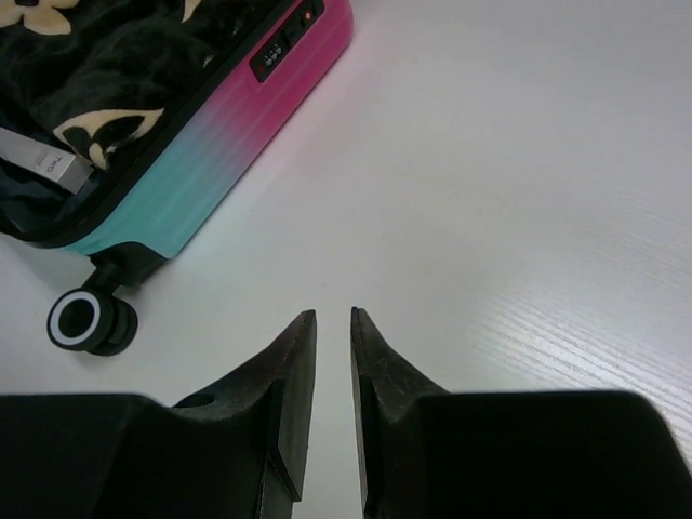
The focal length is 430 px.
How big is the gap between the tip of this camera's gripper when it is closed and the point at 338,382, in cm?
19.4

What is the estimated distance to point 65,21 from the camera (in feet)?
1.595

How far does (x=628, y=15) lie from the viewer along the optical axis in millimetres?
393

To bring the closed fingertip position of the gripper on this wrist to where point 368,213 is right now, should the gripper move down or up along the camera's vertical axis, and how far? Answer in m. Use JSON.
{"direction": "up", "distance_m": 0.063}

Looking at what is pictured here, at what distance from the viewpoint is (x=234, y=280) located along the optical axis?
386 millimetres

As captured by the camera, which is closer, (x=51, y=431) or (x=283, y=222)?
(x=51, y=431)

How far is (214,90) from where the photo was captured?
341 millimetres

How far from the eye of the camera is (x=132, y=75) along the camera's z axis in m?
0.428

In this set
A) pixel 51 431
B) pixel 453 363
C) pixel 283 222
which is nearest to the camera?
pixel 51 431

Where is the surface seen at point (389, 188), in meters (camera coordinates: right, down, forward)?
(0.038, -0.066, 0.384)

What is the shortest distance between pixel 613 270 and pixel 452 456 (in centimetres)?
33.6

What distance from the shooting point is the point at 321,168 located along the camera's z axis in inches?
16.20

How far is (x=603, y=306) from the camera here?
302 mm

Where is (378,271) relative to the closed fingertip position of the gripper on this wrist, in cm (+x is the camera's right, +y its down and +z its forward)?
(3.1, -1.1, 20.6)

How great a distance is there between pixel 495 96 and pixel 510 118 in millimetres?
29

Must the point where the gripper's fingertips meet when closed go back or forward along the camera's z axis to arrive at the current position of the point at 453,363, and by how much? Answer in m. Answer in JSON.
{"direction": "forward", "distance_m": 0.164}

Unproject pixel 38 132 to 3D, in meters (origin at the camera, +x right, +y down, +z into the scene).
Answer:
(-0.338, -0.142, 0.461)

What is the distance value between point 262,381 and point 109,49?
0.504 m

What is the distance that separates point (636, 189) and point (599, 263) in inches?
2.74

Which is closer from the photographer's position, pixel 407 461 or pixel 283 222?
pixel 407 461

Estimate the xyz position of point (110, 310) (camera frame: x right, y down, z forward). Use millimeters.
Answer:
(-201, 41, 359)

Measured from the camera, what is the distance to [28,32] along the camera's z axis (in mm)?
462

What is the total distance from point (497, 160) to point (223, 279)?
26.5cm

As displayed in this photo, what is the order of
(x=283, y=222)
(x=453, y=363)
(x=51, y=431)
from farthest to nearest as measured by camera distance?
1. (x=283, y=222)
2. (x=453, y=363)
3. (x=51, y=431)

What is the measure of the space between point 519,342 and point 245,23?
0.332 meters

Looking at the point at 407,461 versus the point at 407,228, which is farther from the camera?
the point at 407,228

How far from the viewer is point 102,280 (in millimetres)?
375
